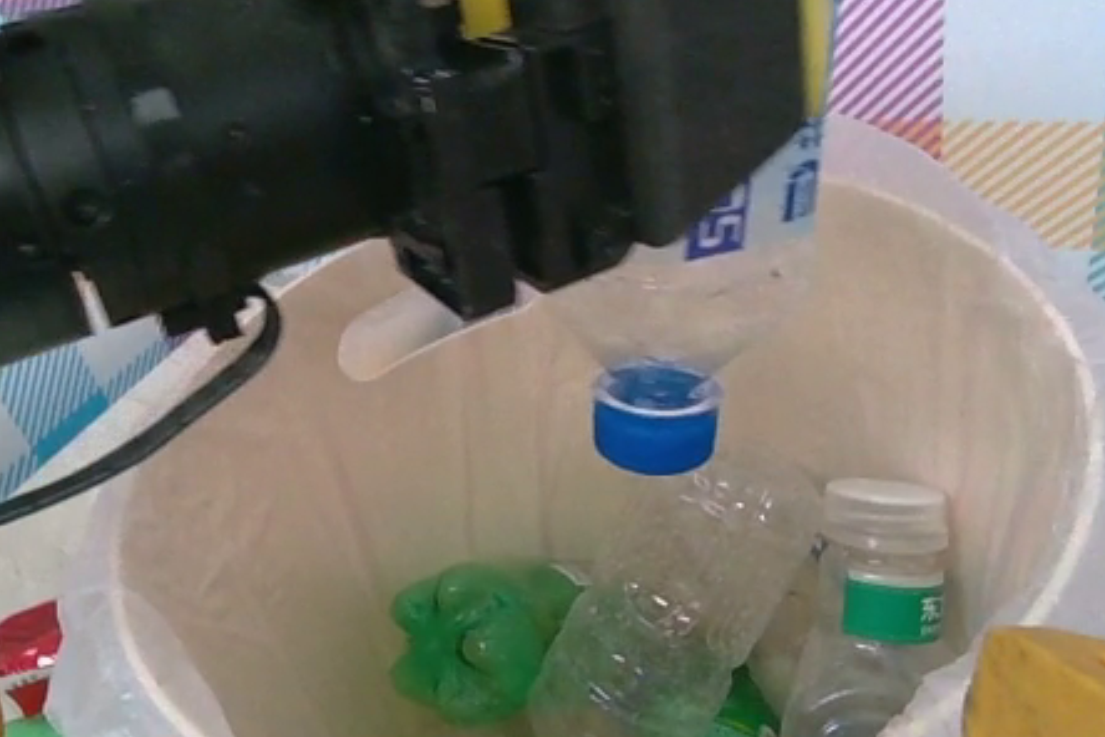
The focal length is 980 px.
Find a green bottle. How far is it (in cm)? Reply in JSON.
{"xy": [484, 621], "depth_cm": 37.4}
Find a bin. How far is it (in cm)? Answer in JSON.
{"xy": [289, 653], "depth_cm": 35.6}
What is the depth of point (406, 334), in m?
0.395
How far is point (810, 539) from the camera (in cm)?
37.1
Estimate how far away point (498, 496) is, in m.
0.441
